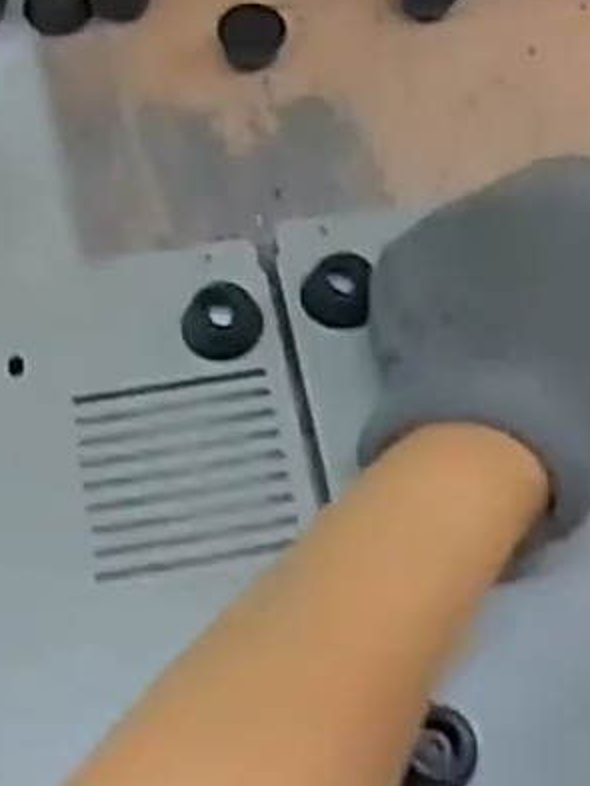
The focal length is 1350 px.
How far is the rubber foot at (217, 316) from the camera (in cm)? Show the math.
Endpoints: (180, 321), (264, 321)
Real span ≈ 2.6 cm
Apparent span = 264 - 180 = 84 px
Distance = focal length × real span / apparent span = 1350 × 2.6 / 84 = 41.8 cm
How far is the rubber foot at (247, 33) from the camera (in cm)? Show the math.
Endpoints: (216, 34), (287, 34)
Real span ≈ 2.6 cm
Apparent span = 287 - 216 = 71 px
Distance = focal length × real span / apparent span = 1350 × 2.6 / 71 = 49.4 cm
